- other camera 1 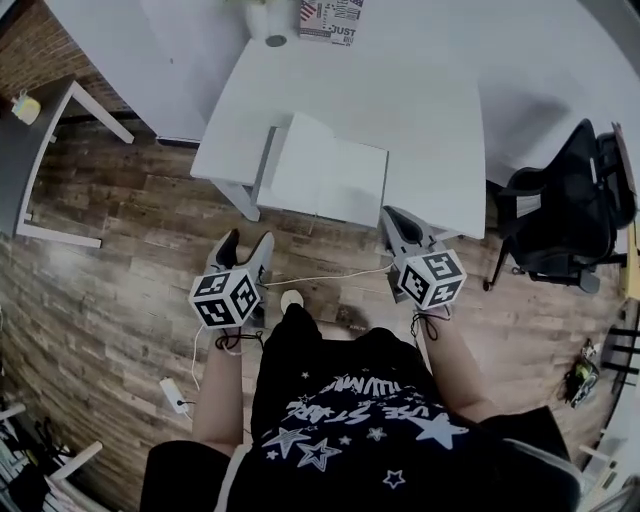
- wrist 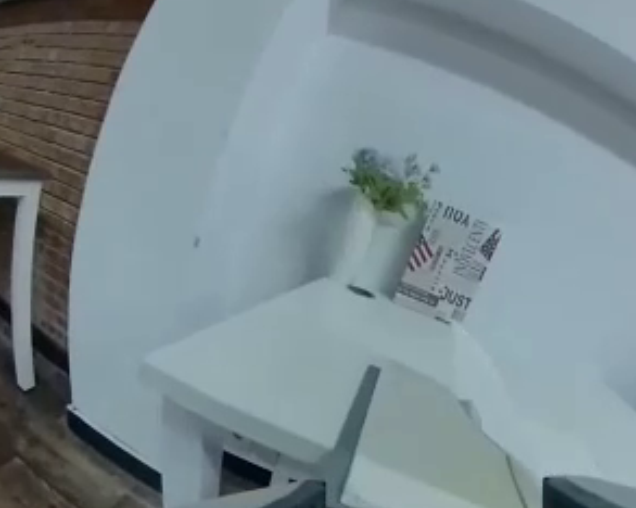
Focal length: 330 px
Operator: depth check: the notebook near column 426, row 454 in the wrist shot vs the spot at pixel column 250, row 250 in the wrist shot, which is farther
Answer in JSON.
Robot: {"estimate": "spot at pixel column 250, row 250 in the wrist shot"}
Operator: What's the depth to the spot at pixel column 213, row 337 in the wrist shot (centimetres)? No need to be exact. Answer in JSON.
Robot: {"estimate_cm": 35}
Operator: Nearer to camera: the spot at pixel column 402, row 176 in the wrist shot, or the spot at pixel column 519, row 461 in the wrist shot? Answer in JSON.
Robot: {"estimate": "spot at pixel column 519, row 461 in the wrist shot"}
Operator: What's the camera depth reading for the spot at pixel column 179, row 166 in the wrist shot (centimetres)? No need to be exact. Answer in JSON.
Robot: {"estimate_cm": 75}
